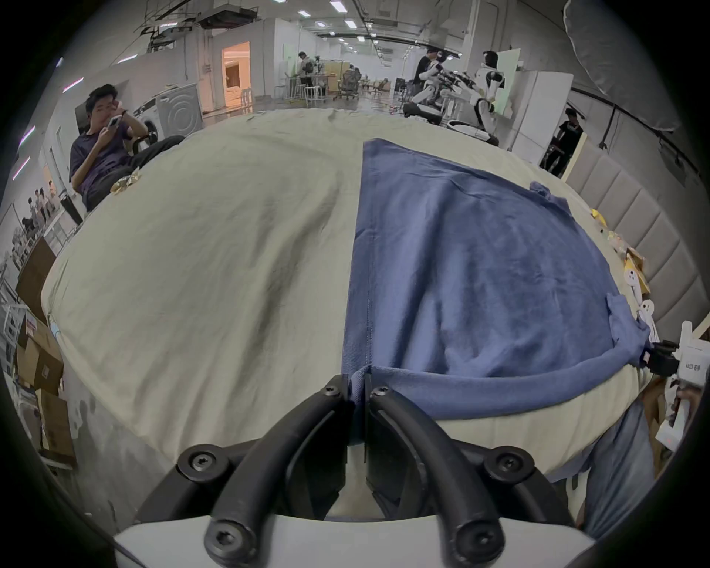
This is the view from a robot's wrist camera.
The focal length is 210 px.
**Question:** Depth estimate for the surface at 258,125, please. I need it in centimetres. Digits only.
**Answer:** 51.3

**Question:** Give the depth of the surface at 443,246 relative to the camera. I need it in centimetres. Digits only.
**Answer:** 20.4

**Question:** The surface at 487,263 is how far from the surface at 401,441 (centimetres)? Digits only.
**Answer:** 20.6

**Question:** At what distance from the camera does the surface at 408,264 appear (centimetres)? Digits only.
**Answer:** 18.3

**Question:** Judging from the image, how far is the surface at 393,451 from the surface at 443,246 (centimetres)? Digits only.
**Answer:** 19.2

**Question:** Is it the surface at 393,451 or the surface at 487,263 that's closer to the camera?
**Answer:** surface at 393,451

**Question:** Could you estimate how much farther the surface at 495,198 is from the camera than the surface at 401,441 (centimetres)? Digits only.
**Answer:** 23.1

